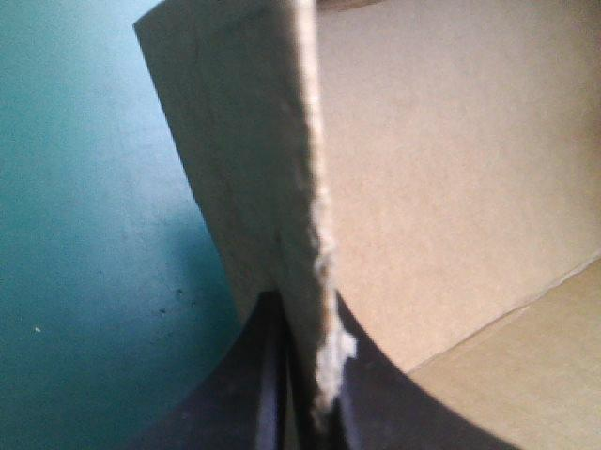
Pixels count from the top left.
<question>Estimate the distance from the camera to pixel (180, 398). [centimeters] Answer in a sentence.</question>
<answer>From the viewpoint of this photo, pixel (180, 398) is 24.9 cm away.</answer>
<question>Tell me how far into the scene pixel (149, 98) sits, measured from the camera. [centimeters] Answer in a sentence.</question>
<answer>From the viewpoint of this photo, pixel (149, 98) is 28.8 cm away.</answer>
<question>Pixel (325, 289) is how far from the camera, in centimeters? Answer in a sentence.</question>
<answer>Measured from the camera, pixel (325, 289) is 8.8 cm away.</answer>
<question>How distant is pixel (325, 289) from pixel (118, 365), in centimeters? Answer in a sentence.</question>
<answer>The segment joining pixel (118, 365) and pixel (325, 289) has a length of 19.8 cm.</answer>
<question>Estimate depth: pixel (16, 322). [centimeters] Answer in a sentence.</question>
<answer>The z-distance from the camera to pixel (16, 322) is 23.8 cm.</answer>
